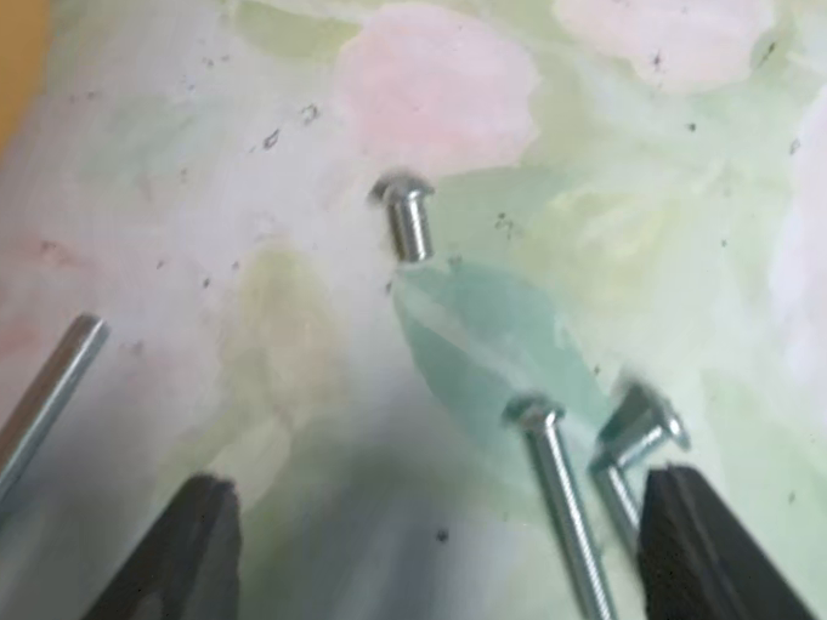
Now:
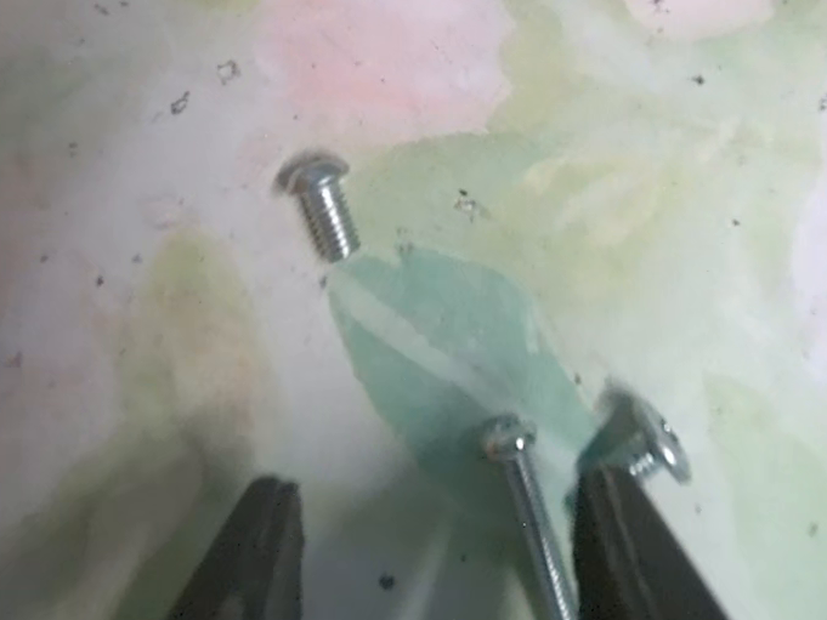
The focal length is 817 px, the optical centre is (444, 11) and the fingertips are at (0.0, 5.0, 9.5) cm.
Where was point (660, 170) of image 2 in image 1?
[661, 200]
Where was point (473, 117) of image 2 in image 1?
[508, 154]
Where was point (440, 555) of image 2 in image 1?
[486, 514]
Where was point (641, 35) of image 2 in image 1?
[645, 90]
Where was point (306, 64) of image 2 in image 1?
[373, 109]
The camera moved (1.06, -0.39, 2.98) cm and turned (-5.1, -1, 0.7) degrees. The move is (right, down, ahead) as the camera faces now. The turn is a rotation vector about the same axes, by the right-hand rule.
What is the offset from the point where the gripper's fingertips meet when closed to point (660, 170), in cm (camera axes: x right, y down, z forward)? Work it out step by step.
Same point in image 1: (661, 200)
Lens distortion: small, but non-square pixels can throw off triangulation
Depth by eye ~ 12.6 cm
Right of the camera ~ 3.3 cm
Down from the camera ~ 2.3 cm
Offset = (right, down, depth) - fingertips = (3.3, 2.3, 12.6) - (0.0, 5.0, 9.5) = (3.3, -2.7, 3.1) cm
Is that point where the fingertips would close? no
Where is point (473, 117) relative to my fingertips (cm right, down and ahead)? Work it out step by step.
Same point in image 1: (508, 154)
Lens distortion: small
Without the rotation = (508, 154) rotated by (5.1, 1, -0.7) degrees = (523, 79)
Shift in x = 523 - 473 = 50 px
Pixels from centre = 523 - 444 = 79 px
Depth = (focal length * move right - pixels from centre * move ahead) / shift = (817 * 1.06 - 79 * 2.98) / 50 = (866.02 - 235.42) / 50 = 630.6 / 50 = 12.6 cm
Right of the camera = (x - centre x) * depth / focal length = (473 - 444) * 12.6 / 817 = 0.4 cm
Down from the camera = (y - centre y) * depth / focal length = (117 - 11) * 12.6 / 817 = 1.6 cm
Offset = (right, down, depth) - fingertips = (0.4, 1.6, 12.6) - (0.0, 5.0, 9.5) = (0.4, -3.4, 3.1) cm
Is that point where the fingertips would close? no
